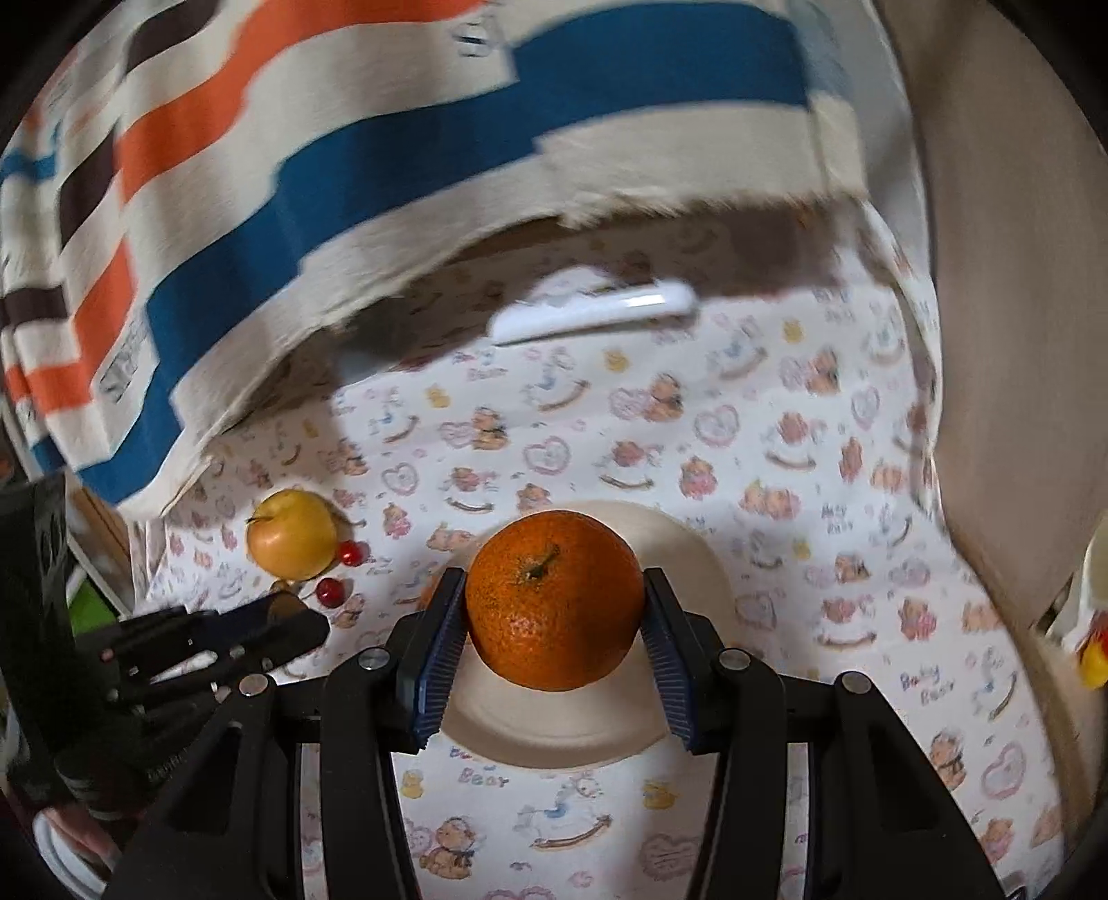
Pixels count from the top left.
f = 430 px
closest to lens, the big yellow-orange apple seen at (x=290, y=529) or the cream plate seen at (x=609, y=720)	cream plate
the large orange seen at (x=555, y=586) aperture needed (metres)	0.045
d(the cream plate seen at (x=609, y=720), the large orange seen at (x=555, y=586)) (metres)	0.145
